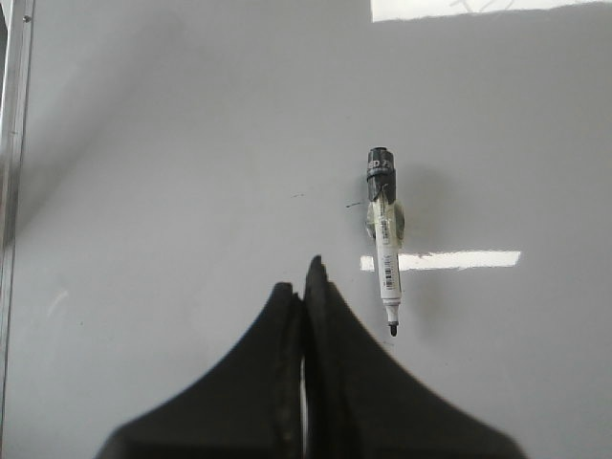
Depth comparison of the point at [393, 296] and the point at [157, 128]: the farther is the point at [157, 128].
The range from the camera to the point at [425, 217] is 367 mm.
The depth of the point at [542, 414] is 332 mm.
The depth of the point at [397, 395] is 68 mm.
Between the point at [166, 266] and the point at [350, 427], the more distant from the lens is the point at [166, 266].
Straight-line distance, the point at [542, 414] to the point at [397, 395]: 327 mm.
